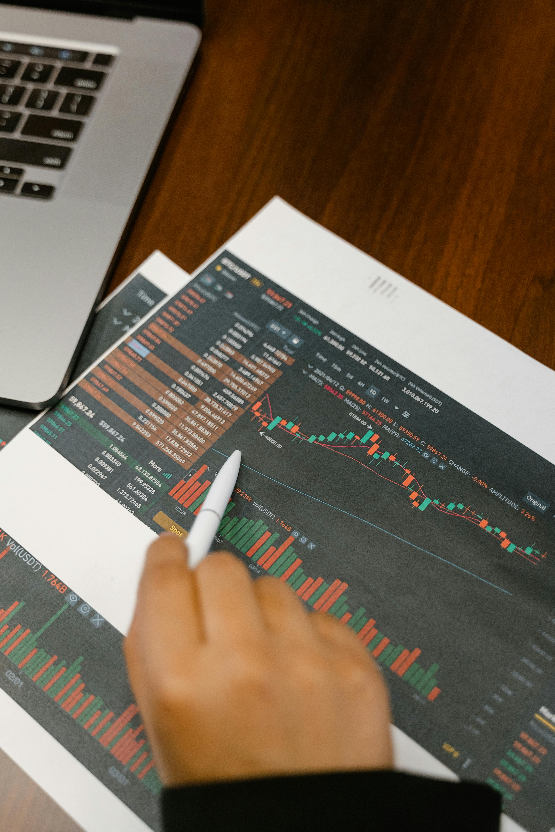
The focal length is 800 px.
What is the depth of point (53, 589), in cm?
33.5
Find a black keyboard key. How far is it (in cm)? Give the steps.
Position in the image: (52, 128)
Opposite edges: (24, 125), (80, 130)
Size in pixels = √((80 − 24)² + (130 − 125)²) = 56 px
Actual size ≈ 2.9 cm
Depth = focal length × actual size / size in pixels = 800 × 2.9 / 56 = 41.4 cm
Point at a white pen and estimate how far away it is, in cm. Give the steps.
Position in the image: (212, 511)
Opposite edges: (189, 567), (237, 451)
Size in pixels = √((237 − 189)² + (567 − 451)²) = 126 px
Actual size ≈ 5.2 cm
Depth = focal length × actual size / size in pixels = 800 × 5.2 / 126 = 33.0 cm
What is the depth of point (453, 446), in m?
0.364
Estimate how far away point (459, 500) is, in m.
0.351
